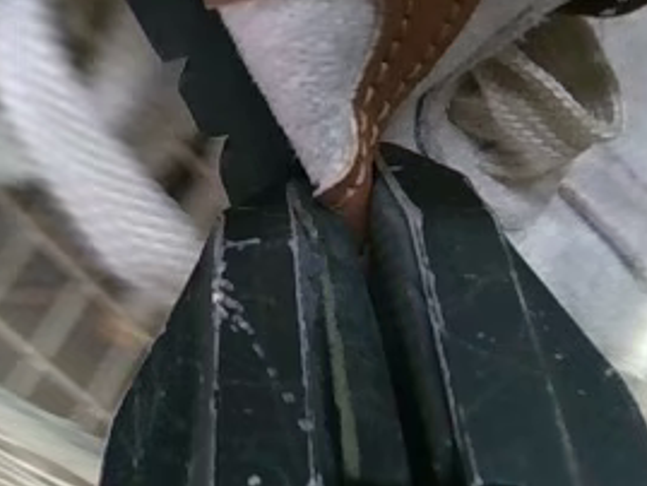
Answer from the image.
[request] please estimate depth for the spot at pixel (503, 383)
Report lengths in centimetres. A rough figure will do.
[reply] Approximately 6 centimetres.
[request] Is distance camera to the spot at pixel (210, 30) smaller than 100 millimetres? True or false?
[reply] true
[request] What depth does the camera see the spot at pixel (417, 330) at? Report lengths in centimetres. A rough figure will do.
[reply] 7 centimetres from the camera.
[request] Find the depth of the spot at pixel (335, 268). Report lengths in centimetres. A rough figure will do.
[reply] Estimated at 8 centimetres.
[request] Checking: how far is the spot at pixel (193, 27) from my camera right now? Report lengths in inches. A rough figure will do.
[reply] Roughly 3 inches from the viewpoint.
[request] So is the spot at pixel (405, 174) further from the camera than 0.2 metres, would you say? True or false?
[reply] false
